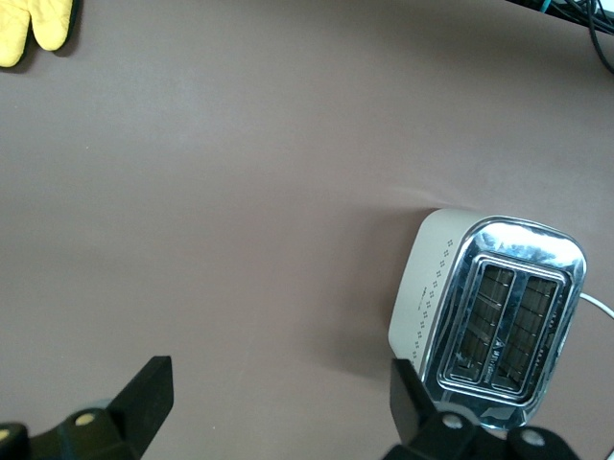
Find the distance between point (418, 65) and the camera. [centimetres] Format: JSON
Answer:
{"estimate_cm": 55.7}
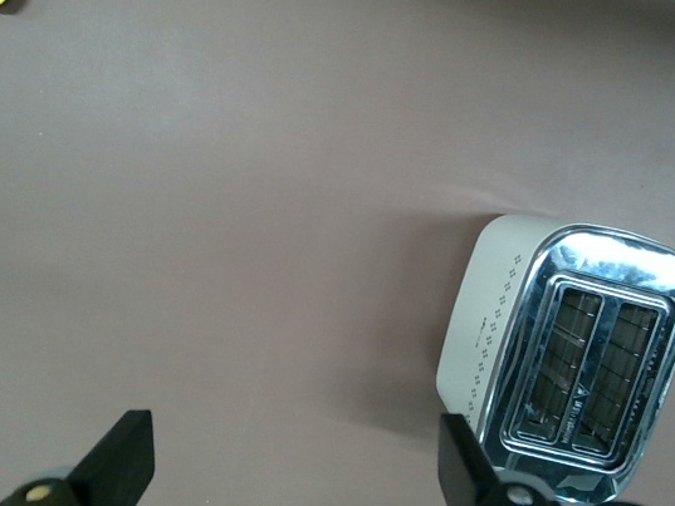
Find the distance between point (10, 397) and the camera. [centimetres] Format: JSON
Answer:
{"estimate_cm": 59.1}
